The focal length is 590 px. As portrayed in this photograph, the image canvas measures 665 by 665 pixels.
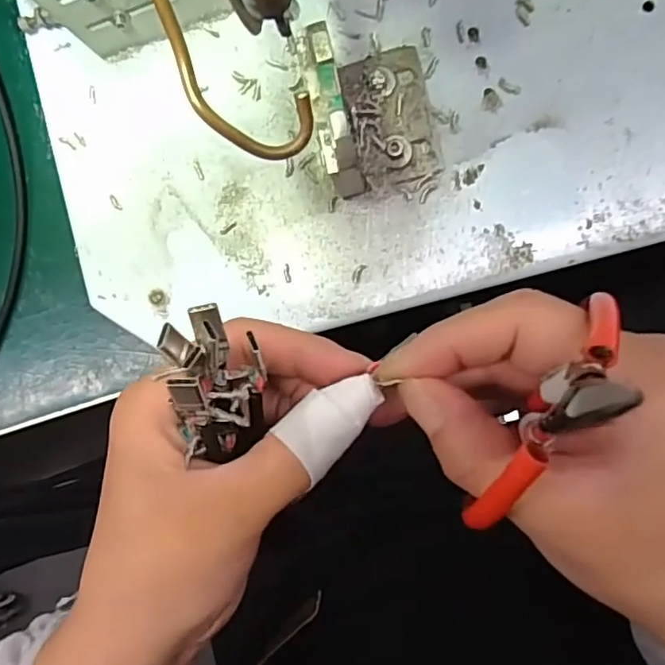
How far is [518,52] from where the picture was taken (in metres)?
0.226

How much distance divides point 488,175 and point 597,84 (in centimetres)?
5.0

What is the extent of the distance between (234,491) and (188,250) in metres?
0.116

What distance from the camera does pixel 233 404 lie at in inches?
6.56

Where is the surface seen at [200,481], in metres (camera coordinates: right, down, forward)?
(-0.037, 0.042, 0.165)

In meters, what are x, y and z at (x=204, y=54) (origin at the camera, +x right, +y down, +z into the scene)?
(-0.052, -0.113, 0.242)

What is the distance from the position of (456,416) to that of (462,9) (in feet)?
0.527

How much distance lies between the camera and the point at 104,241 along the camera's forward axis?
24.8 cm

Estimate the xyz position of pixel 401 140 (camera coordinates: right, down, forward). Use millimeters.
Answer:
(26, -73, 229)

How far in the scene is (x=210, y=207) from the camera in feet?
0.795

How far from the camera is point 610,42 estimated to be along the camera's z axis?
0.727 ft

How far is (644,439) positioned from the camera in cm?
14.6

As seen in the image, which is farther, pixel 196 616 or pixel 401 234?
pixel 401 234

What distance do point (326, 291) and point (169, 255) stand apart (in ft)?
0.223

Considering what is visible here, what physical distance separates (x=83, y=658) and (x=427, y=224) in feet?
0.619

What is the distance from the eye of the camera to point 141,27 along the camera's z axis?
0.768 feet

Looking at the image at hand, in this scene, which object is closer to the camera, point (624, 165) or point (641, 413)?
point (641, 413)

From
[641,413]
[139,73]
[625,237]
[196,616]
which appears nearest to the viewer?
[641,413]

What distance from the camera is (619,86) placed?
221mm

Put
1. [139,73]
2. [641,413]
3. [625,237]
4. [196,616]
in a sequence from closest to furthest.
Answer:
1. [641,413]
2. [196,616]
3. [625,237]
4. [139,73]

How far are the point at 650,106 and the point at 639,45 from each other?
0.022m

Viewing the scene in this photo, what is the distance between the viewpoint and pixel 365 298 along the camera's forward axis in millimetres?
234
